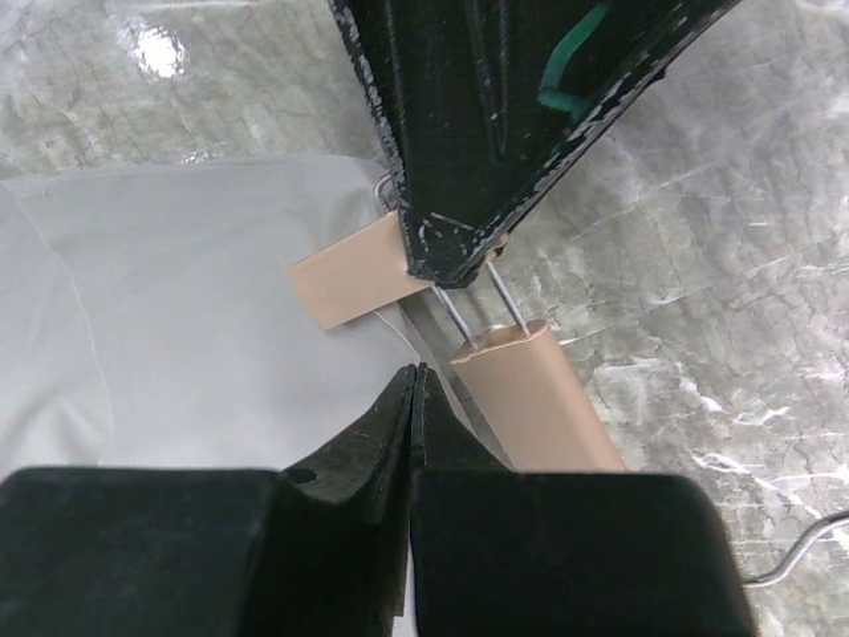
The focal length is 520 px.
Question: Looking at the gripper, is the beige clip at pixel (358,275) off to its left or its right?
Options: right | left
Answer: left

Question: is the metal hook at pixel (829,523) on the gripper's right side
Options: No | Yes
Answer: Yes

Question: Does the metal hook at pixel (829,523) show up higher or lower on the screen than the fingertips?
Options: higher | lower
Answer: lower

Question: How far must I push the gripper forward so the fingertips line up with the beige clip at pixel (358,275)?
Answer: 1.1 cm

